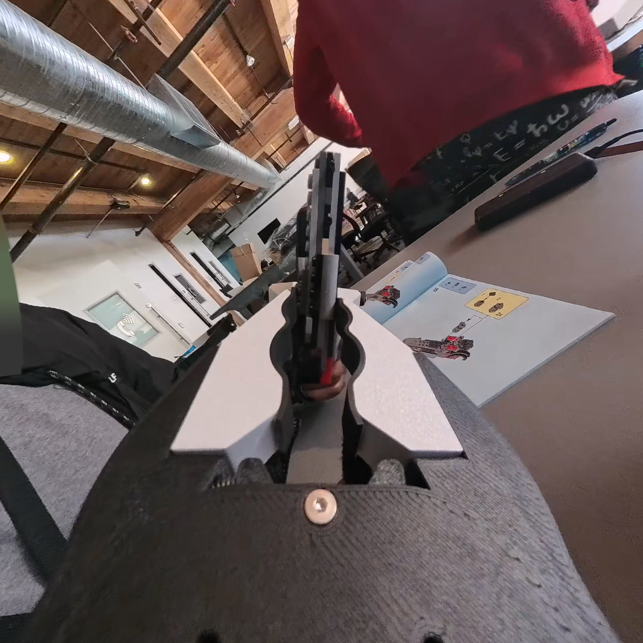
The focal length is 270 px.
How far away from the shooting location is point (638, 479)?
0.372 ft

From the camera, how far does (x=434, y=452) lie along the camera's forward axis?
0.06 m

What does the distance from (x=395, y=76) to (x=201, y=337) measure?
2.19 meters

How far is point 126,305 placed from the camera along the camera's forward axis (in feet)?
13.19

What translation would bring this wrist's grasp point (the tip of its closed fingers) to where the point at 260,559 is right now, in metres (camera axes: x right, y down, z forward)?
(-0.009, 0.053, -0.109)

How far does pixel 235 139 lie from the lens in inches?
188.17

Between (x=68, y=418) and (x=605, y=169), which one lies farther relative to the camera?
(x=605, y=169)

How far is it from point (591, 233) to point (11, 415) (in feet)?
1.68

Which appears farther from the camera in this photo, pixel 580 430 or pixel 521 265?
pixel 521 265

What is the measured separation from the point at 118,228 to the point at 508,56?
19.638ft

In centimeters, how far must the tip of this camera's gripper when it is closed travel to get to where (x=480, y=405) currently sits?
13.5

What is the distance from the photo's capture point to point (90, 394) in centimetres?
27.1

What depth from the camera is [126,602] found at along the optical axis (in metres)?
0.04

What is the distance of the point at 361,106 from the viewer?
0.57 m

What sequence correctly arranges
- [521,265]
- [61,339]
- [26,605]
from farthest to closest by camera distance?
1. [61,339]
2. [521,265]
3. [26,605]

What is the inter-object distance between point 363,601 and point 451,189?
0.74 metres

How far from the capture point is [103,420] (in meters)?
0.27

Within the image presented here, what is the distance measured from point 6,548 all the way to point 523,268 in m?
0.45

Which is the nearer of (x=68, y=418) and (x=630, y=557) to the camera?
(x=630, y=557)

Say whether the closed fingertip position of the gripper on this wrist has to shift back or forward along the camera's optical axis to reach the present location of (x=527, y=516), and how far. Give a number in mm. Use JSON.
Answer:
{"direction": "back", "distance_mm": 99}

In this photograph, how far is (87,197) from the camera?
372.1 centimetres

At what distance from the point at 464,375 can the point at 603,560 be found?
120 millimetres

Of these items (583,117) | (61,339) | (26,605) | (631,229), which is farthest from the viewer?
(583,117)

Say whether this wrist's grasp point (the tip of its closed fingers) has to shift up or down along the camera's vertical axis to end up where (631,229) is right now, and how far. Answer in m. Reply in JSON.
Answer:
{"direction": "up", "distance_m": 0.060}

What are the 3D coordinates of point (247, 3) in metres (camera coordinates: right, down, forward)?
(-0.876, -3.774, 3.199)

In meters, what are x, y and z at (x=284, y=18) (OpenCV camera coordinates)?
(-0.467, -3.815, 3.401)

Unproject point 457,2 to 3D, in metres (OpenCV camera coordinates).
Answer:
(0.225, -0.528, 0.447)
